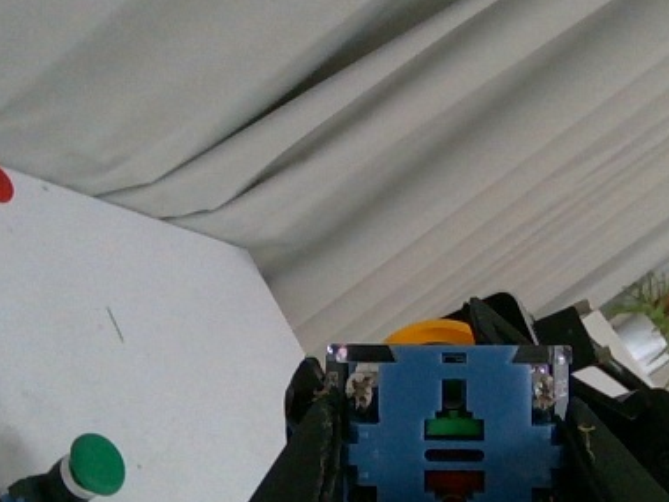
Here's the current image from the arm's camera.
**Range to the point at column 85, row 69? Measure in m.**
0.567m

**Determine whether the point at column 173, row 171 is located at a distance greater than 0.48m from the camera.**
yep

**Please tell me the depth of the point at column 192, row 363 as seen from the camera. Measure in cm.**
70.0cm

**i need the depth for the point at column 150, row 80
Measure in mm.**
610mm

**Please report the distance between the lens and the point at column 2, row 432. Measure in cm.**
45.8cm

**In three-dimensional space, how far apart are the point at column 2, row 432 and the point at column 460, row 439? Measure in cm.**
44.0cm

